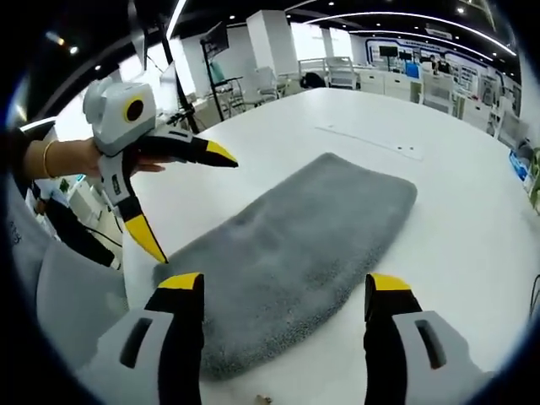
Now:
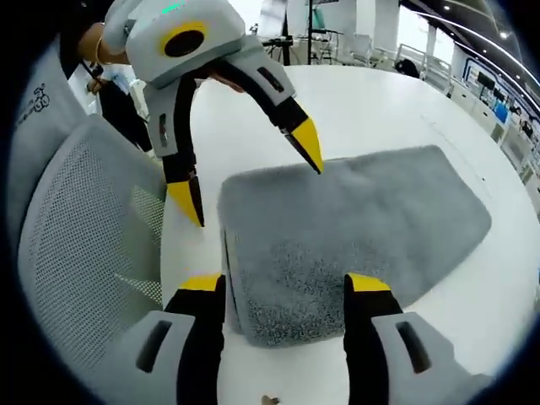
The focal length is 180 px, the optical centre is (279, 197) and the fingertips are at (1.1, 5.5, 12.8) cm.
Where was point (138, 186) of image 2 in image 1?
[107, 293]
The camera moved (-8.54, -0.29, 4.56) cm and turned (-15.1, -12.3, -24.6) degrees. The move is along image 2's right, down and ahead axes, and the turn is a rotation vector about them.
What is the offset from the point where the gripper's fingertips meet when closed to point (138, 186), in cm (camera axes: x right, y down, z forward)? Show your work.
Same point in image 1: (107, 293)
Lens distortion: too large to triangulate
Estimated depth ≈ 19.0 cm
Right of the camera ≈ -19.2 cm
Down from the camera ≈ -1.4 cm
From the fingertips = (right, down, depth) - fingertips = (-19.2, -1.4, 19.0) - (1.1, 5.5, 12.8) = (-20.3, -6.9, 6.2) cm
Would closing now pinch that exact spot? no
